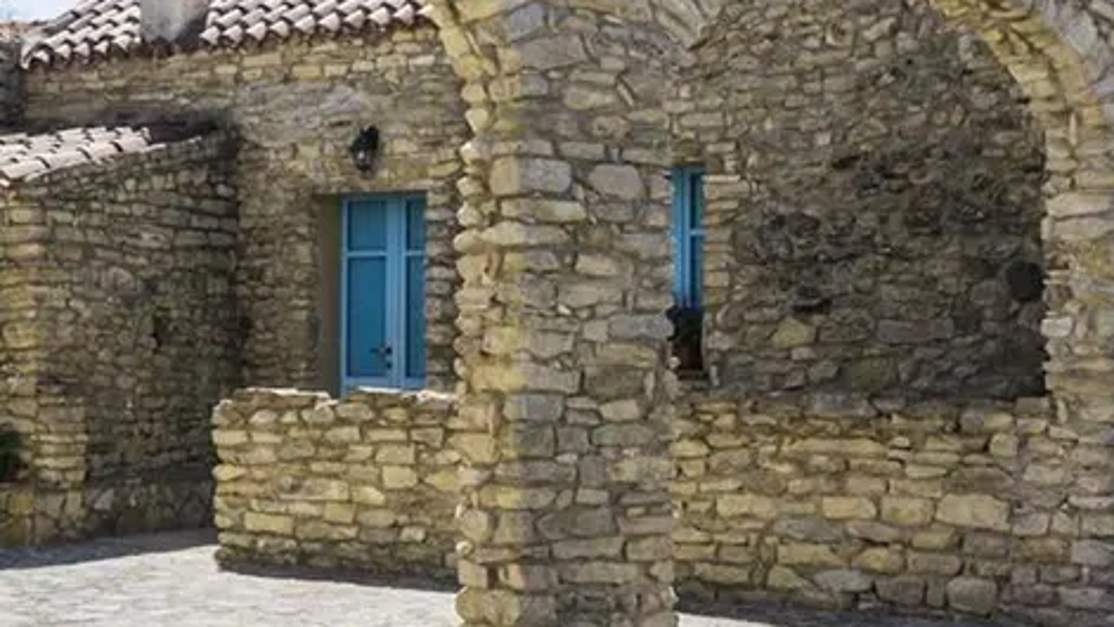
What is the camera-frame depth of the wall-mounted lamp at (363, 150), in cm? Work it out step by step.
Opposite edges: (372, 124), (361, 174)
Real size across the line of sight ≈ 38.4 cm
Size in the image = √((372 - 361)² + (174 - 124)²) = 51 px
Focal length ≈ 1840 px
Depth = focal length × real size / size in the image = 1840 × 38.4 / 51 = 1385.4 cm
